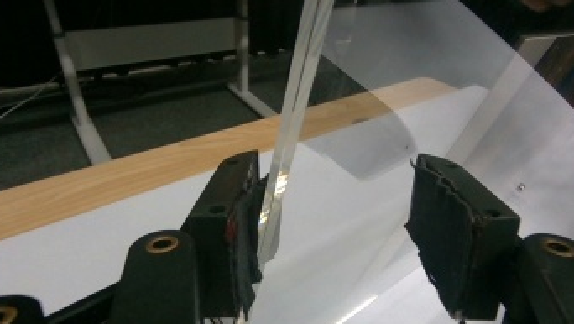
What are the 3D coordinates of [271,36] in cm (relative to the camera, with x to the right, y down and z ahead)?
(-10.4, -84.4, 247.6)

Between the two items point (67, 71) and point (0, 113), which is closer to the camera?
point (67, 71)

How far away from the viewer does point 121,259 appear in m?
0.260

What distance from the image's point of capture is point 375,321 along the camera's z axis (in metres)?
0.231

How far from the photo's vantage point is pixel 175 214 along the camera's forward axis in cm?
30.2

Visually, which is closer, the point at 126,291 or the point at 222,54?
the point at 126,291

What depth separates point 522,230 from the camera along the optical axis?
0.312 meters

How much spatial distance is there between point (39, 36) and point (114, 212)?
1.828 m

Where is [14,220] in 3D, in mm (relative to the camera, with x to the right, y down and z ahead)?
(-225, 49, 309)

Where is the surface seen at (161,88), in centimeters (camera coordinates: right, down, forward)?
(-66.2, -39.1, 197.6)

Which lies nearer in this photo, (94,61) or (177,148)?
(177,148)

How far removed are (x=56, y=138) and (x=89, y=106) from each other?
284 mm

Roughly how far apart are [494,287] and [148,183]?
13.36 inches

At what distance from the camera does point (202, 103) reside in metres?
1.870

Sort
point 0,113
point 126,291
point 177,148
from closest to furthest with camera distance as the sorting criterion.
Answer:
point 126,291 → point 177,148 → point 0,113

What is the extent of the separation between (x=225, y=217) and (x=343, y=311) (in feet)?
0.590

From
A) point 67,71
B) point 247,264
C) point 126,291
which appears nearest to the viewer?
point 126,291

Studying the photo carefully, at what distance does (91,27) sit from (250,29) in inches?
38.00

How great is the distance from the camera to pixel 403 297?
247 mm

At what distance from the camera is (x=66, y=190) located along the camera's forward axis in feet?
1.130

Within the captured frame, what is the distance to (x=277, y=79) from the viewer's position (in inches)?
87.40

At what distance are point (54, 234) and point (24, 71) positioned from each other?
187.9 centimetres

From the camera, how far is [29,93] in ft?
5.861
